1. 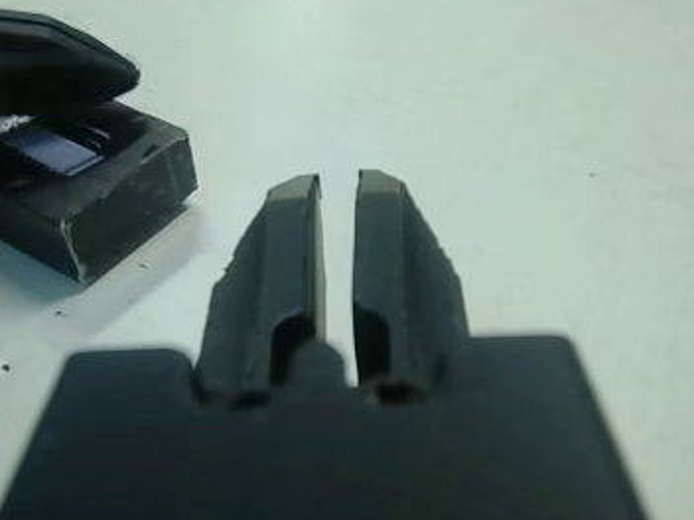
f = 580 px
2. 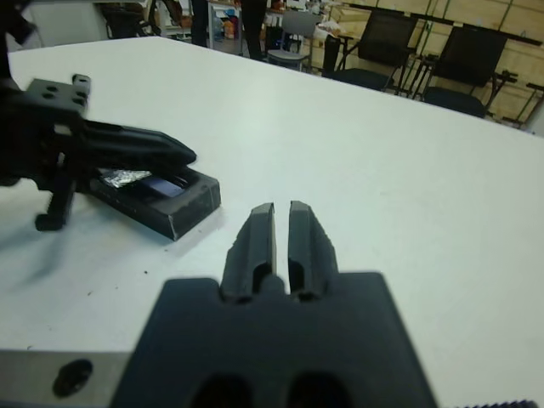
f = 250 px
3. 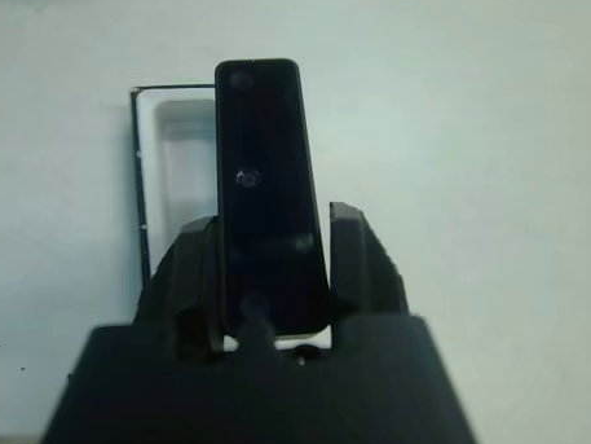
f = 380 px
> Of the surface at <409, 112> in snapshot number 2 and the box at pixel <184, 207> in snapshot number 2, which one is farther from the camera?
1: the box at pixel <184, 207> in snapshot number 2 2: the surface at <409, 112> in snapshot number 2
2
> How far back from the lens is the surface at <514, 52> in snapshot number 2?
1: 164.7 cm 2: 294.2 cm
1
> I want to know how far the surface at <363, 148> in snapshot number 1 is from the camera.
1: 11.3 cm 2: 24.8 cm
2
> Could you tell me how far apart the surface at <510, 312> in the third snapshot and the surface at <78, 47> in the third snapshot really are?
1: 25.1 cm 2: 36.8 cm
1
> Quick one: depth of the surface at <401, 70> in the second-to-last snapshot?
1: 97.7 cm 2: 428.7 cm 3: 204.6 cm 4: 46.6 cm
3
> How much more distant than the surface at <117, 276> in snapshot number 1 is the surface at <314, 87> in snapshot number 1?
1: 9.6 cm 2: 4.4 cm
1
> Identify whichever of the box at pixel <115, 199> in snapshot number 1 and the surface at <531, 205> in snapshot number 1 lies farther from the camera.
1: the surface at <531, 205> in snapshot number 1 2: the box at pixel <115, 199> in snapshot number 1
1
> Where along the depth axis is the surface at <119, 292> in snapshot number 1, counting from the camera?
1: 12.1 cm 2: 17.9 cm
2
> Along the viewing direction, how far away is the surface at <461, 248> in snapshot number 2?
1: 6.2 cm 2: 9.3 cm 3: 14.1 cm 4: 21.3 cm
4
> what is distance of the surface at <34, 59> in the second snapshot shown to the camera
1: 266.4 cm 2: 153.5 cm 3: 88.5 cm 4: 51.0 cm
4
